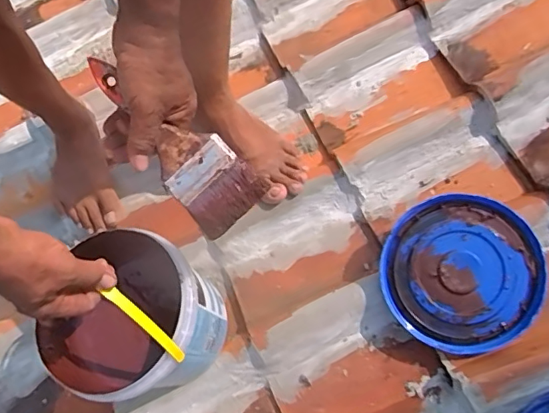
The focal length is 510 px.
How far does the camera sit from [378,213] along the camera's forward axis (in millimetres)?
776

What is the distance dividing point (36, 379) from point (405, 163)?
0.698 meters

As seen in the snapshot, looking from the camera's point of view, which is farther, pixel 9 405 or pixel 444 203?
pixel 9 405

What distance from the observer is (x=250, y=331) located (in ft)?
2.453

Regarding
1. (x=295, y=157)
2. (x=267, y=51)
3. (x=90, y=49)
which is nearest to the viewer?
(x=295, y=157)

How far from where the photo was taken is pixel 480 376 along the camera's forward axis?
636mm

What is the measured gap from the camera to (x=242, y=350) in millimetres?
748

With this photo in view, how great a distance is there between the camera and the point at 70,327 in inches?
27.32

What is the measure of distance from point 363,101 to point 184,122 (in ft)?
1.381

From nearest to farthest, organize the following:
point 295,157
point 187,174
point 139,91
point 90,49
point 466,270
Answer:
point 139,91 < point 187,174 < point 466,270 < point 295,157 < point 90,49

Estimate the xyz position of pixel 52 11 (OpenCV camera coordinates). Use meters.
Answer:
(-0.466, -0.408, 1.074)

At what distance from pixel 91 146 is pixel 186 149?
0.425 meters

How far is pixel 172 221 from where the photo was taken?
2.935 ft

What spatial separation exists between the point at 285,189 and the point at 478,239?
0.284 m

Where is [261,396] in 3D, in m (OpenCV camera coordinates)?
(-0.019, 0.282, 0.760)

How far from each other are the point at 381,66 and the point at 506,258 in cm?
37.0

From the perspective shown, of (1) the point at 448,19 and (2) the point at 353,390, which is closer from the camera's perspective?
(2) the point at 353,390

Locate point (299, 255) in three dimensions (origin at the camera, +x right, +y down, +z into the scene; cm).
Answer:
(3.9, 7.7, 79.9)

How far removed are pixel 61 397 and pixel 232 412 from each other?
0.283m

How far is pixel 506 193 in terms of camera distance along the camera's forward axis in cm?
73.7

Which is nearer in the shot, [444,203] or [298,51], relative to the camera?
[444,203]

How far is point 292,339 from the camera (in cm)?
73.3

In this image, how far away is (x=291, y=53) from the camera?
902 mm
